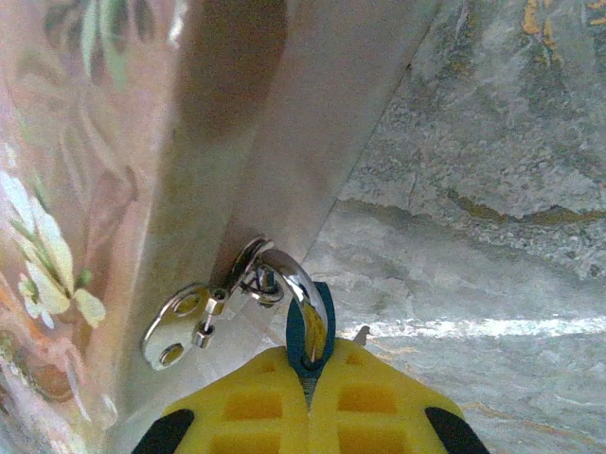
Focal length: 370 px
<question>Please report the distance between the lens and point (590, 209).</question>
<answer>9.4 cm.</answer>
<question>Please compare point (378, 378) and point (507, 268) and say which is nearer to the camera.</question>
<answer>Point (378, 378).</answer>
<question>How far is point (455, 84) from where the picture was taken?</question>
<answer>10.0 cm.</answer>
<question>Depth of point (414, 351) from the viewer?</question>
<answer>13.4 cm.</answer>
<question>When you look at this photo, can you tell me which of the two, point (560, 180) or point (373, 164), is positioned farther away from the camera that took it?</question>
<answer>Point (373, 164).</answer>
<question>The tiny blue padlock at (307, 325) is how far from the camera?</question>
<answer>8.1 cm.</answer>
<question>If you measured straight from point (590, 209) to the tiny blue padlock at (307, 325) with a ruler, what would you get?</question>
<answer>7.8 cm.</answer>
